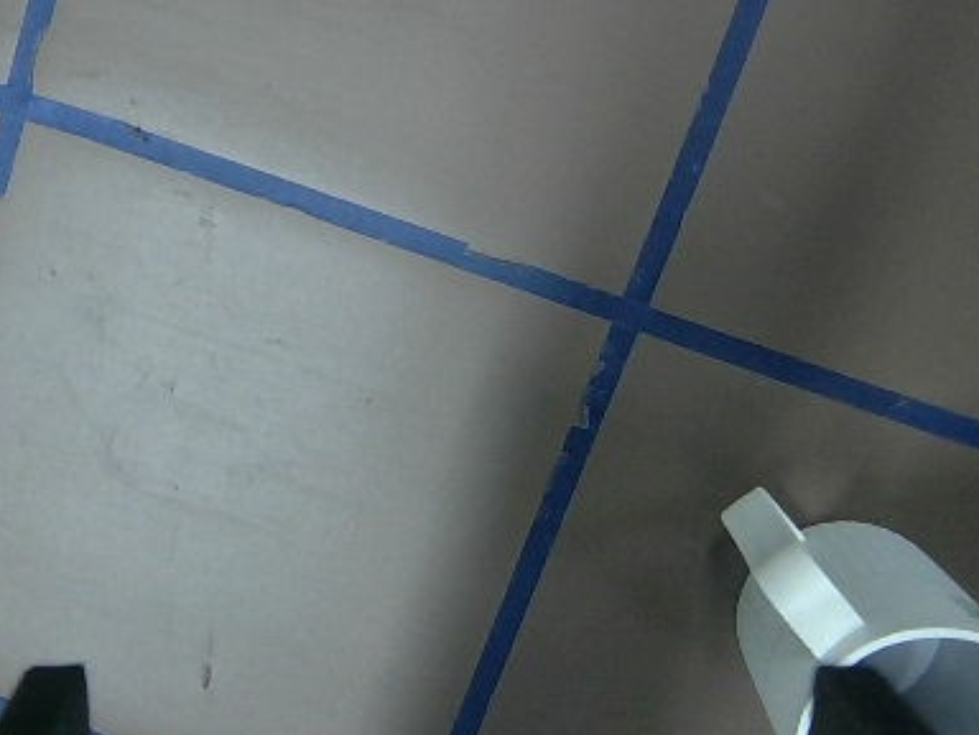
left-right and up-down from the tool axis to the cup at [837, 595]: Right: 0.134 m, then down: 0.063 m
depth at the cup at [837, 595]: 0.357 m
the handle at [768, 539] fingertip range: 0.261 m
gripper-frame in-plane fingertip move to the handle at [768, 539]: Right: 0.123 m, then down: 0.056 m
